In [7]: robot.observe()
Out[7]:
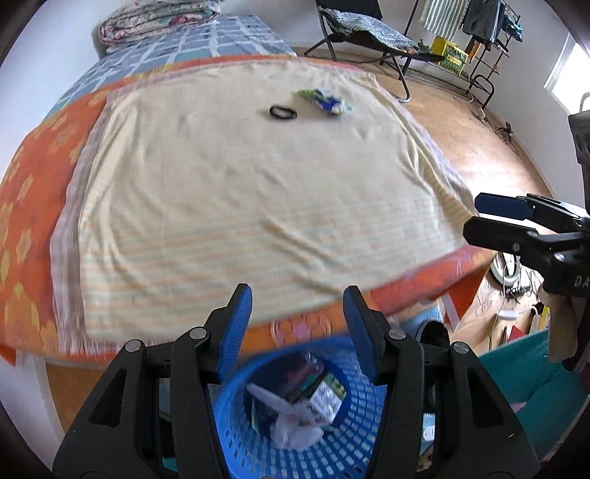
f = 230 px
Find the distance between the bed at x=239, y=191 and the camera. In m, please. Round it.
about 0.23 m
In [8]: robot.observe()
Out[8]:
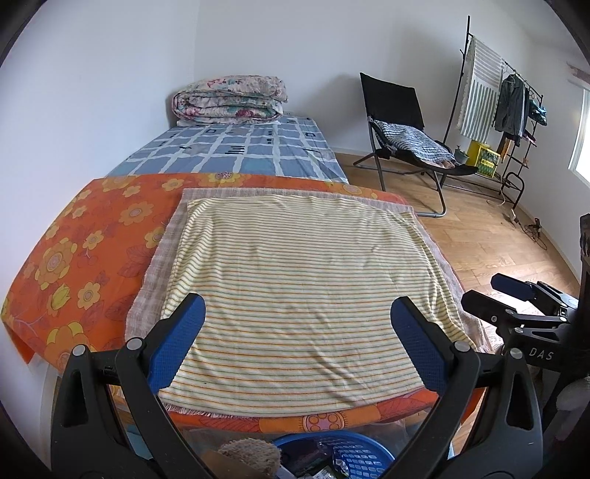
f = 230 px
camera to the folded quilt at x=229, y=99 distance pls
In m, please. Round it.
about 1.18 m
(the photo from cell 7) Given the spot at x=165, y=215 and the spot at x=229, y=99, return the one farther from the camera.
the spot at x=229, y=99
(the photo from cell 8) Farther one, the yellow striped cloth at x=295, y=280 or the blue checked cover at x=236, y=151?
the blue checked cover
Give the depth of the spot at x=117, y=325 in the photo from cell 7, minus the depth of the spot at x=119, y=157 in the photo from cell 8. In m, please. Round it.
-0.62 m
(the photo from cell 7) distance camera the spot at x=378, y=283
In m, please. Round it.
about 0.22 m
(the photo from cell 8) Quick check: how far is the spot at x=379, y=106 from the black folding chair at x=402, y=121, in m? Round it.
about 0.20 m
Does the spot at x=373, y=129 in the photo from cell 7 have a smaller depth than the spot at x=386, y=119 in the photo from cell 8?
yes
